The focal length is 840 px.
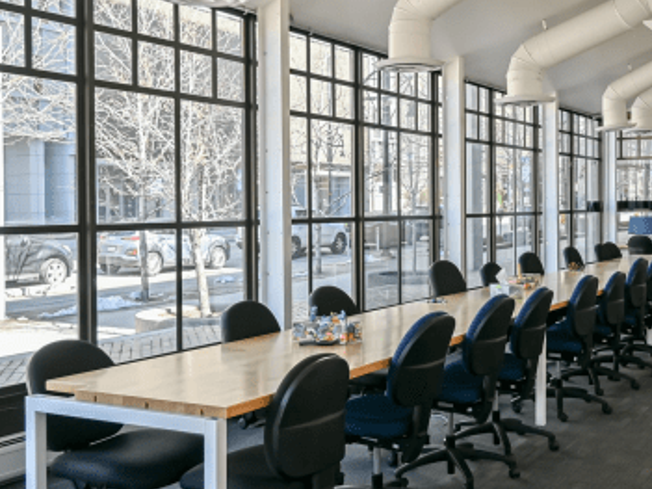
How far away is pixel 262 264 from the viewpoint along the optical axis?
254 inches

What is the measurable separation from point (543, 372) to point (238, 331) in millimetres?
2132

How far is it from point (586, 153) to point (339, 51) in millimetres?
7045

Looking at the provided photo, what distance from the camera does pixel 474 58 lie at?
8871 mm

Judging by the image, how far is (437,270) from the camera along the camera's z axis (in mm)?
6933

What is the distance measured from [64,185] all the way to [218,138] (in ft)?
4.32

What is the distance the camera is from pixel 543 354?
539 centimetres

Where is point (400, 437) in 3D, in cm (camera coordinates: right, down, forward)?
(33, 85, 369)

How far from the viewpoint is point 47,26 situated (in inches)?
197

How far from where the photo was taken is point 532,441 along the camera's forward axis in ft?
16.9

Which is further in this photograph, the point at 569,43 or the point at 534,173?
the point at 534,173

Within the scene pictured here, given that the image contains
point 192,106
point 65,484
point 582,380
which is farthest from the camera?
point 582,380

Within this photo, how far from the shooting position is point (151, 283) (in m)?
5.70

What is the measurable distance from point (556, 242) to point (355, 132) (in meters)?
4.85

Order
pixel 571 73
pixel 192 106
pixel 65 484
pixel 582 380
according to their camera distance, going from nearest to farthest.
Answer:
1. pixel 65 484
2. pixel 192 106
3. pixel 582 380
4. pixel 571 73

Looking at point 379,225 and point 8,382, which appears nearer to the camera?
point 8,382

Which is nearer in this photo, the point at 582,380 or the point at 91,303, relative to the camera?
the point at 91,303

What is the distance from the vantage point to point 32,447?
3488mm

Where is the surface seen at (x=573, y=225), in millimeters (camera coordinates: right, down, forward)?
(3786, -281, 12499)

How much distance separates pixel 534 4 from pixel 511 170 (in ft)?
9.58

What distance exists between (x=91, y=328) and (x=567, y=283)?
386 cm

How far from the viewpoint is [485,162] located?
9857 mm

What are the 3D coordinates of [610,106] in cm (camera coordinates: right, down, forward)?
(358, -174, 1018)
